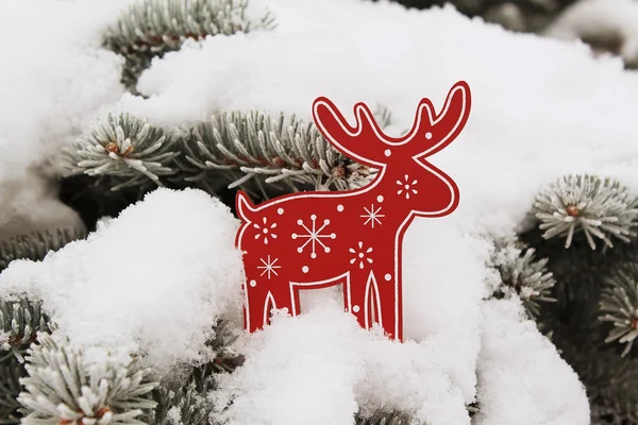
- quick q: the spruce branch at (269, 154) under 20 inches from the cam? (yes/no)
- Yes
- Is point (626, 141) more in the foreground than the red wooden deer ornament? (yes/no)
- No
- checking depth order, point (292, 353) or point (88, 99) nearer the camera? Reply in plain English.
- Weighing point (292, 353) against point (88, 99) for camera distance, the nearer is point (292, 353).
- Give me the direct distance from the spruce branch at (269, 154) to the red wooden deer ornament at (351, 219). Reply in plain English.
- The segment joining the spruce branch at (269, 154) and the red wooden deer ornament at (351, 219) has a length of 1.6 inches.
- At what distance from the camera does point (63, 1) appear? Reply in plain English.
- Relative to the camera, point (63, 1) sits at a depth of 16.5 inches.
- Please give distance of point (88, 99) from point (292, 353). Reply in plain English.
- Point (292, 353) lies at a distance from point (88, 99) of about 5.7 inches.
